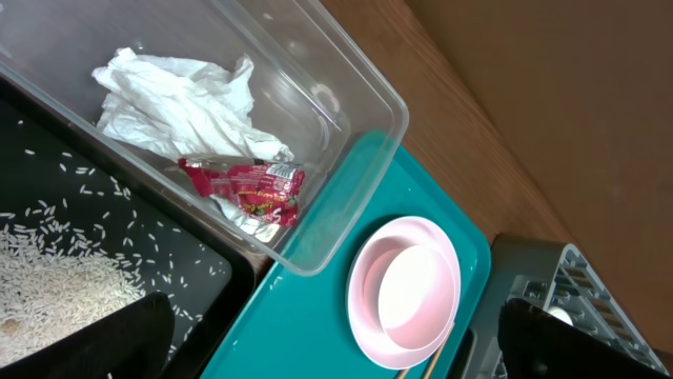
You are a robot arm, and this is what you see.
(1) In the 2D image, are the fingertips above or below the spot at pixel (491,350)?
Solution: above
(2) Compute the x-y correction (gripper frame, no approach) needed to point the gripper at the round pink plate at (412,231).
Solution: right by 9.5 cm, down by 16.7 cm
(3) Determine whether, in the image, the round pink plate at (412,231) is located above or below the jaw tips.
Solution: above
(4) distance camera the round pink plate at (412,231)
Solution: around 43.8 cm
